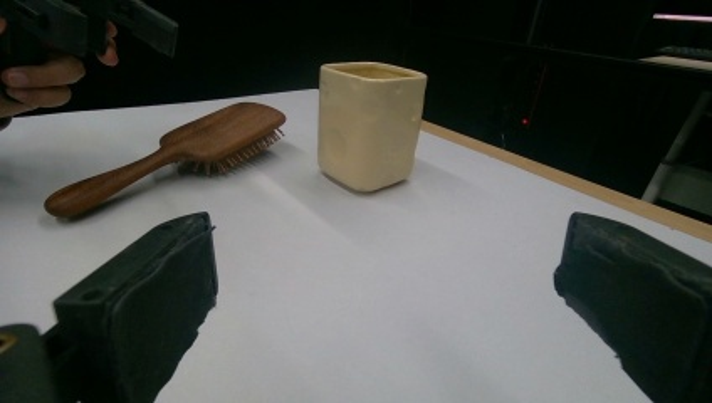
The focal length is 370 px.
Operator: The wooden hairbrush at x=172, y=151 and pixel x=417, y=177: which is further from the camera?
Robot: Pixel x=417, y=177.
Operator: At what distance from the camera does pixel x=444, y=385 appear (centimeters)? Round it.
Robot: 18 cm.
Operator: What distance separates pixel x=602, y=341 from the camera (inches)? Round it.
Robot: 8 in.
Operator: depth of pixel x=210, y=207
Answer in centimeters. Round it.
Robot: 32 cm.
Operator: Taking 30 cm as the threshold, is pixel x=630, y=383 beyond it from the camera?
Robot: No.
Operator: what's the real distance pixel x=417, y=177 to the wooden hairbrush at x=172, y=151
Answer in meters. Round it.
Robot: 0.25 m.
